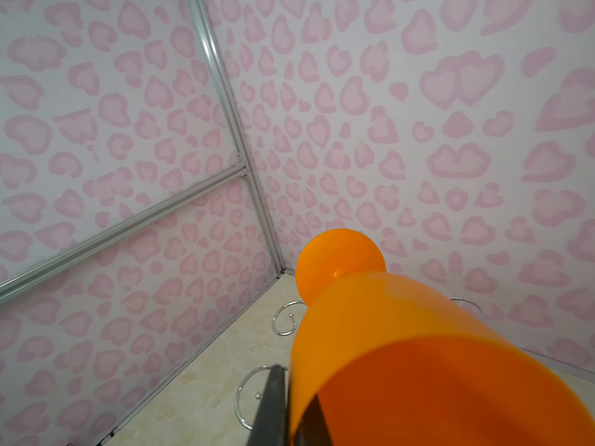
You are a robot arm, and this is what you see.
the spot at pixel (579, 55) range from camera: 376mm
depth of the spot at pixel (84, 438): 659mm
d(the spot at pixel (579, 55), the spot at pixel (524, 297)): 389mm
estimated 3D distance, the spot at pixel (490, 7) to the spot at pixel (443, 249): 403mm
depth of the spot at pixel (515, 9): 395mm
the spot at pixel (257, 283) vs the spot at pixel (443, 249) farther: The spot at pixel (257, 283)
nearer item, the spot at pixel (490, 7) vs the spot at pixel (524, 297): The spot at pixel (490, 7)
measured distance the spot at pixel (257, 283) to the spot at pixel (515, 9): 910mm
